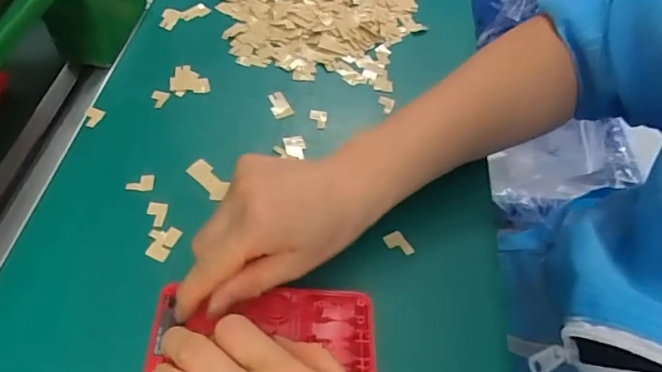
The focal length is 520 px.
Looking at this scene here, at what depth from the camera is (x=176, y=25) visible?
0.45 metres

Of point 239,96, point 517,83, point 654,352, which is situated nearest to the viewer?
point 654,352

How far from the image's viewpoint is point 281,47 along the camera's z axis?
0.44 m

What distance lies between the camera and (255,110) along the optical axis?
1.312ft

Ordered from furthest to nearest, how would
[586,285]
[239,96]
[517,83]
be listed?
1. [239,96]
2. [517,83]
3. [586,285]

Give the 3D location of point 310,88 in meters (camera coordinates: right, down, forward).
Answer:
(-0.019, -0.080, 0.419)

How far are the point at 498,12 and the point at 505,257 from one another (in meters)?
0.49

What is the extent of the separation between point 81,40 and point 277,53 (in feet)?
0.52

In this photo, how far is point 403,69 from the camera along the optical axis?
447mm

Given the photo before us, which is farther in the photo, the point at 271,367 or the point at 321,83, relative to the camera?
the point at 321,83

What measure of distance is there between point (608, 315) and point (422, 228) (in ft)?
0.43

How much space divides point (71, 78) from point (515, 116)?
0.35 meters

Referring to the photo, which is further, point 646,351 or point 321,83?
point 321,83

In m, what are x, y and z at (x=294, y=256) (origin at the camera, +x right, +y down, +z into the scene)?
(-0.021, 0.038, 0.284)

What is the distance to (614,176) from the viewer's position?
0.60 meters

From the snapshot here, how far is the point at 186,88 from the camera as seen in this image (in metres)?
0.40

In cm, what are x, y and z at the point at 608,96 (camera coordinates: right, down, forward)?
(18.1, -6.0, 35.8)

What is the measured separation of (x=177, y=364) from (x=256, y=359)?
38 millimetres

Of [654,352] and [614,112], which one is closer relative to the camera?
[654,352]

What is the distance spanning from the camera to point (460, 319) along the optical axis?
36.3 cm

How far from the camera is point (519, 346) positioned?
40.7 cm

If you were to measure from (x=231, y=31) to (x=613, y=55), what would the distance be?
11.52 inches

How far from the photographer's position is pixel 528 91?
342 millimetres
